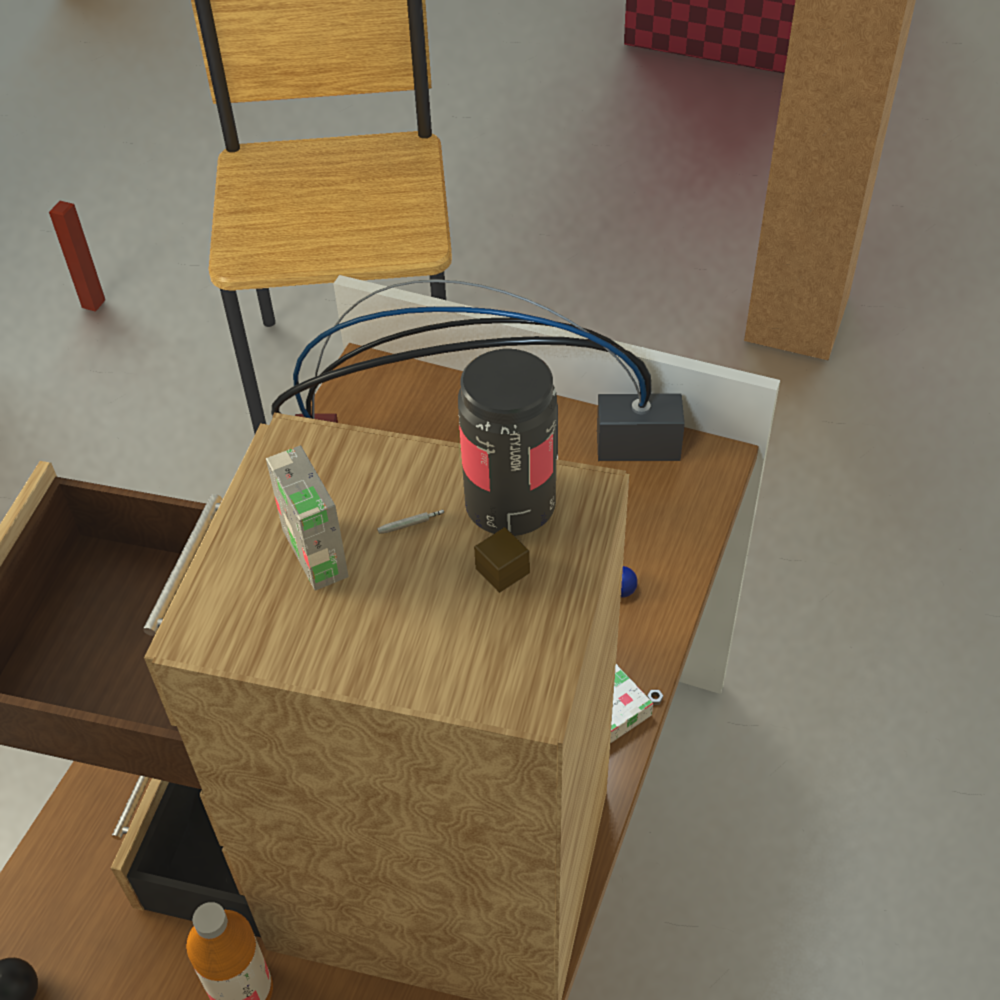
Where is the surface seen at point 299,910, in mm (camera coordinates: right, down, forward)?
(-196, 401, 1314)

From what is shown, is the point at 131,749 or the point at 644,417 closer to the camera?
the point at 131,749

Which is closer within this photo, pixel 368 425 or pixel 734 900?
pixel 368 425

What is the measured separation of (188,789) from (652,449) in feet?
2.49

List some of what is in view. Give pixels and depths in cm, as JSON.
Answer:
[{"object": "jar", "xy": [508, 440], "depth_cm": 98.6}, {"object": "block", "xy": [502, 559], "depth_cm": 102.5}]

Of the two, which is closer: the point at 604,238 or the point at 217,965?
the point at 217,965

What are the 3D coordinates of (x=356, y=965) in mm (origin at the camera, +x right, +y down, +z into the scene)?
(-148, 481, 1392)

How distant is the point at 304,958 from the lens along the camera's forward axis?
1414 millimetres

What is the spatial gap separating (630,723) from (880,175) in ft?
7.12

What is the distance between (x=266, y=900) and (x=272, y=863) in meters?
0.09

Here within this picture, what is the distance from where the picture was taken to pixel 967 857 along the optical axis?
2.15 meters

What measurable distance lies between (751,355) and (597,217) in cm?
57.6

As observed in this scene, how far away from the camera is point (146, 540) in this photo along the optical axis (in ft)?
4.41

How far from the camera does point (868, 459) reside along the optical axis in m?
2.70

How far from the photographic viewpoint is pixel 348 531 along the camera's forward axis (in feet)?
3.56

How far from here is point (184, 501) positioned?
4.226 ft

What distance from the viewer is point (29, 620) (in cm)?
129.5

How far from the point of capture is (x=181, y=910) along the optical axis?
142.4 cm
